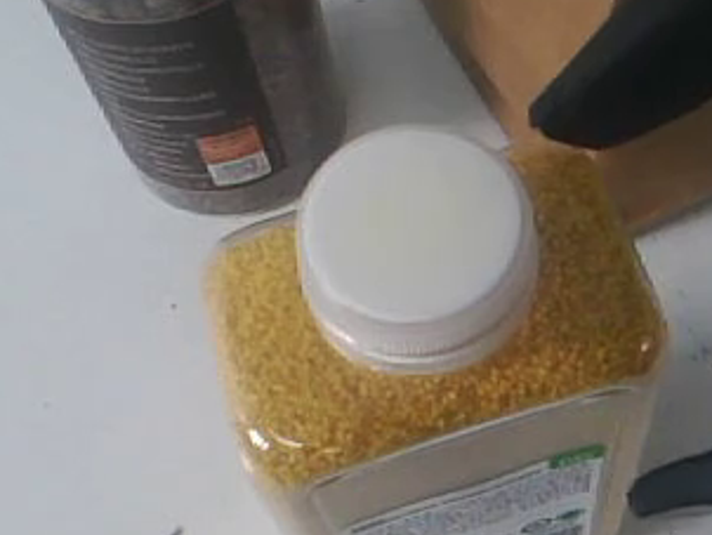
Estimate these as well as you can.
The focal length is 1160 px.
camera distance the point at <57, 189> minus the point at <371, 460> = 0.196 m
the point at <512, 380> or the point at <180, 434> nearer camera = The point at <512, 380>
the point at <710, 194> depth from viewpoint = 0.351 m
